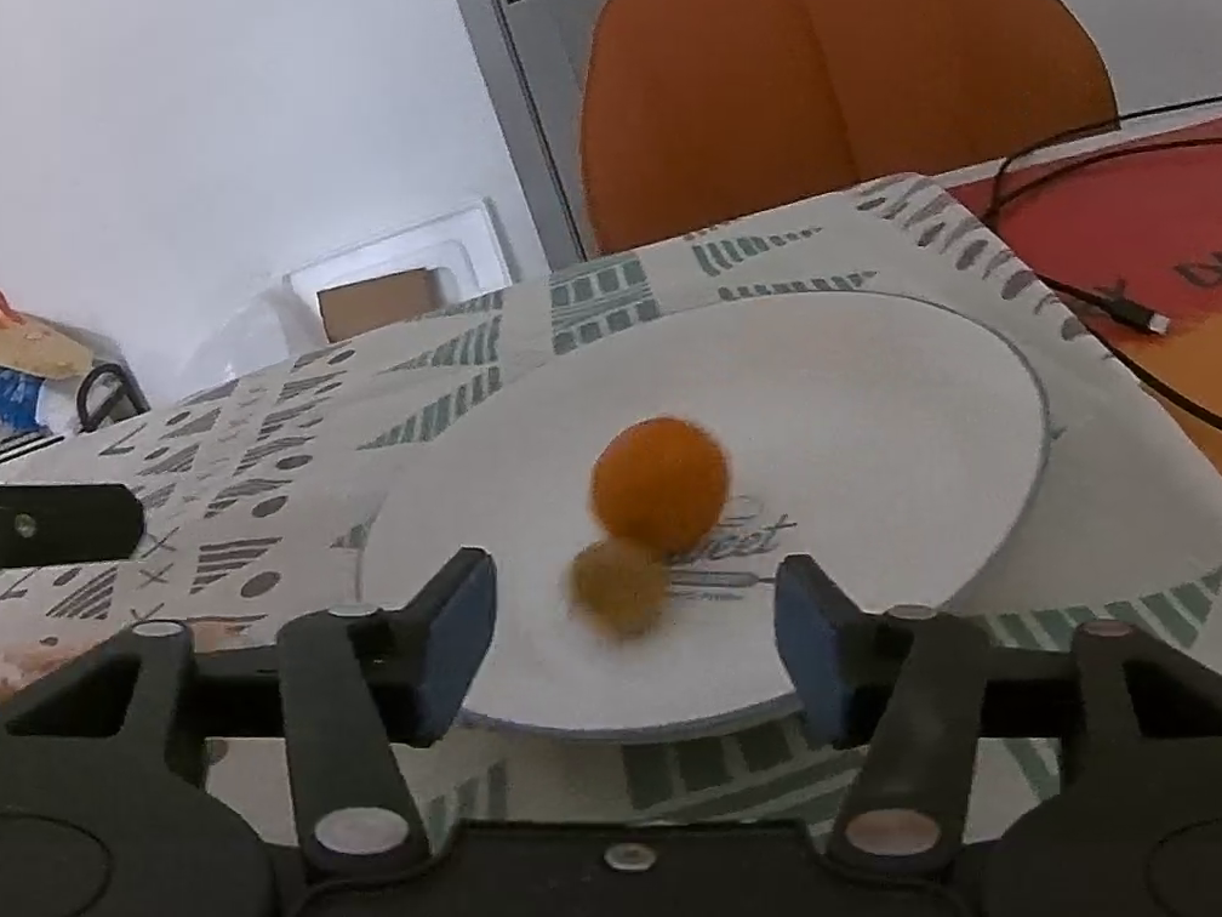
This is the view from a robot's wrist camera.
(1) The peeled citrus fruit seen at (661,480) is where the white plate seen at (883,431) has to end up. Which way does it move, left or right?
Solution: left
(2) Would the peeled citrus fruit seen at (661,480) be too wide for fingers opened to 0.09 meters? (yes/no)
Solution: No
